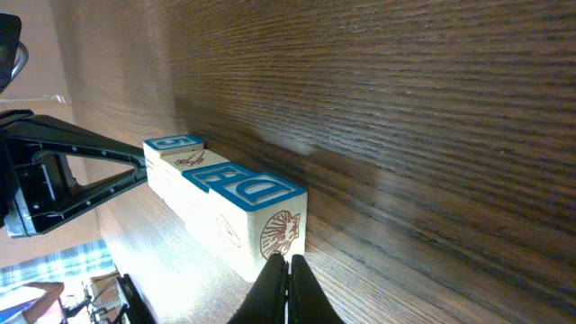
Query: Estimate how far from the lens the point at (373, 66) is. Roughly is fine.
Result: 3 in
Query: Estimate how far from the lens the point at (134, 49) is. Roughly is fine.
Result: 11 in
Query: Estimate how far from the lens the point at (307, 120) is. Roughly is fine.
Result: 4 in
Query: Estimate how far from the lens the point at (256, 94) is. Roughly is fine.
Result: 5 in
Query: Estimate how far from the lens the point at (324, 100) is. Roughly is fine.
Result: 4 in
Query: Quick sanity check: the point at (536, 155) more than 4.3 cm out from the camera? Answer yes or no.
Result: yes
